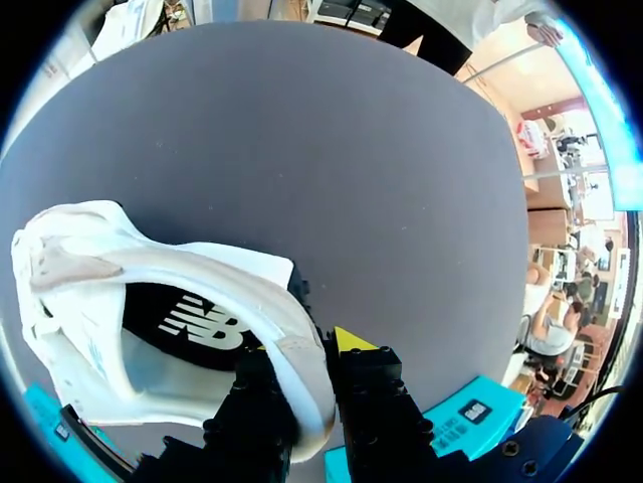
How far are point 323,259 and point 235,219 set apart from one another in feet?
0.29

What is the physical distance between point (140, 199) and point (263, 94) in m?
0.17

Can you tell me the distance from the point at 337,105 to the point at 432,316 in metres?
0.29

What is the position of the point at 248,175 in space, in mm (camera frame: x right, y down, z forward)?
(-64, -64, 178)

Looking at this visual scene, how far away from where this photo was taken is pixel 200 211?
0.545ft

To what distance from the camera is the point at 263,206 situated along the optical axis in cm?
18.2

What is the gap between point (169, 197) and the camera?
15.6 centimetres

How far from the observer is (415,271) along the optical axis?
23.1 centimetres

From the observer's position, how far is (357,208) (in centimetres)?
20.8

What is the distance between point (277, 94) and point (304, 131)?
5.7 cm

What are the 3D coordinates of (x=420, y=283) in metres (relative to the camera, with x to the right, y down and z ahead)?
(0.121, 0.044, 0.234)

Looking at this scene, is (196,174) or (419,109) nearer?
(196,174)

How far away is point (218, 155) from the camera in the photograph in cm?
16.9

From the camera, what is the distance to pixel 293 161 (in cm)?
18.9

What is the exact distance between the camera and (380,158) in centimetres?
21.6

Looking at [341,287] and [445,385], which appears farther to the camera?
[445,385]

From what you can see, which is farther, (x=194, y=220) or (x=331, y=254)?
(x=331, y=254)
